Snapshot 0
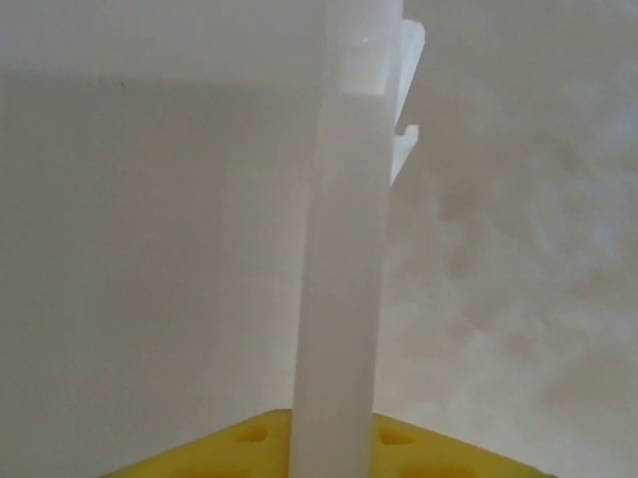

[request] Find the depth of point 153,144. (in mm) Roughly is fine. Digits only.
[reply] 152
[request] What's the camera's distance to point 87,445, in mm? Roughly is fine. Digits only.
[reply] 147
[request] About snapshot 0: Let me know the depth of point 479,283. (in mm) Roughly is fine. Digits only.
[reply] 146
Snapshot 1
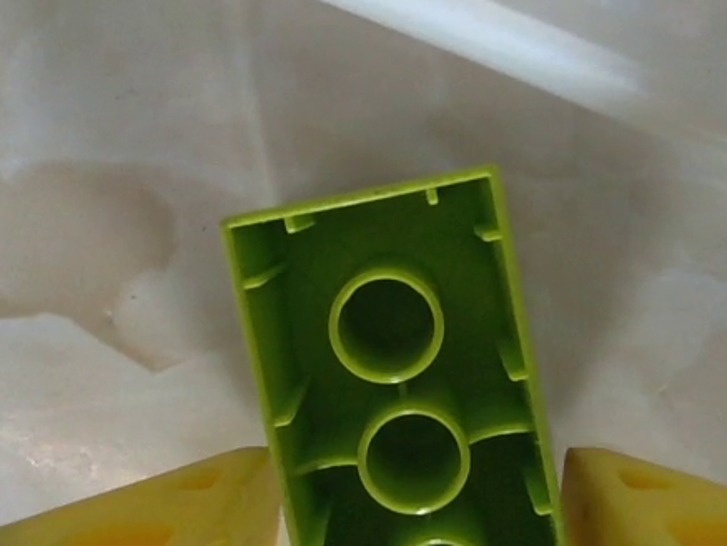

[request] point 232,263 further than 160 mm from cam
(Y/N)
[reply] N
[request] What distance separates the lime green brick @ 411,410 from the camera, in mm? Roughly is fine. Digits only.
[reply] 81
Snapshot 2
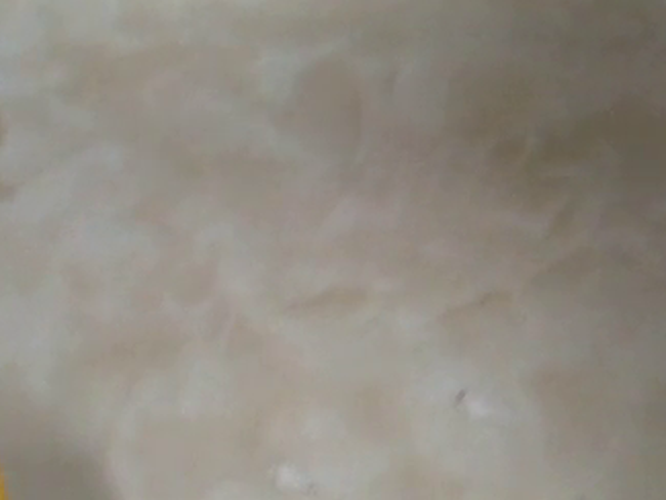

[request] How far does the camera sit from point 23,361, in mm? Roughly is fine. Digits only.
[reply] 221
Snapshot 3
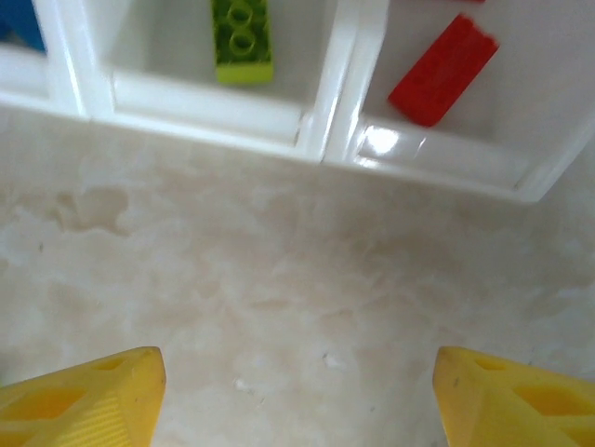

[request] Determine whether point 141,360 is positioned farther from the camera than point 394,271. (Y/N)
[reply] N
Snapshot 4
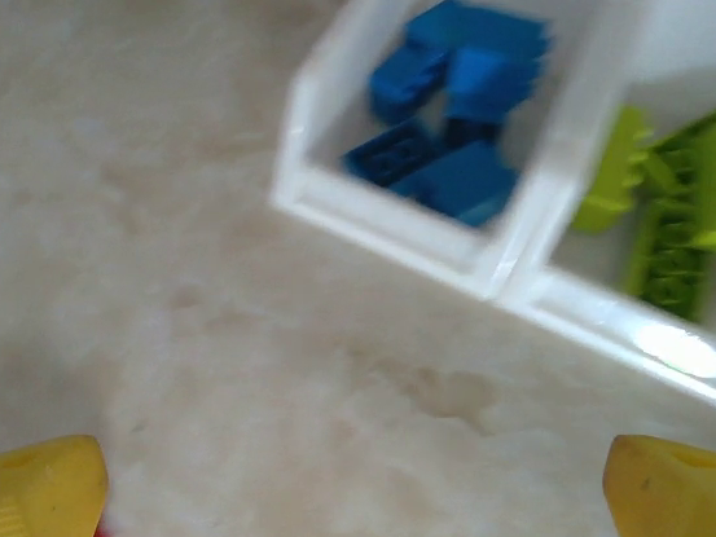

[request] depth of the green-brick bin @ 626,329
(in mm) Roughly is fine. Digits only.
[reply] 223
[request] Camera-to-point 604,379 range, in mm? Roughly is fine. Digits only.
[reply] 253
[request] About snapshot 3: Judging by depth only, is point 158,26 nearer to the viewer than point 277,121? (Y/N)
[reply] N
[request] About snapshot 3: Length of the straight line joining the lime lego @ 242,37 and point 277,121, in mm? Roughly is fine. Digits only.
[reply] 61
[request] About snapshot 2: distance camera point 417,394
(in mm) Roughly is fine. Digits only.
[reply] 211
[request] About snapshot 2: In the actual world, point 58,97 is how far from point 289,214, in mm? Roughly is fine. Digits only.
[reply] 70
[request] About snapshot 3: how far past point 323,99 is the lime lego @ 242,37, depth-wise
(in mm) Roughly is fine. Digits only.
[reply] 36
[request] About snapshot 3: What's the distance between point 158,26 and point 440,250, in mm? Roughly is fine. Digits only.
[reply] 216
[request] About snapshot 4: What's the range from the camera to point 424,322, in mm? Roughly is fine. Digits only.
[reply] 265
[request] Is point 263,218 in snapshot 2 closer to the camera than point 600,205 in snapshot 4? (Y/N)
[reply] Y
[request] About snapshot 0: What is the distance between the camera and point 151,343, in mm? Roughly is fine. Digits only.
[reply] 149
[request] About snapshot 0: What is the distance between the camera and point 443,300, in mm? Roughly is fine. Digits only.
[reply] 146
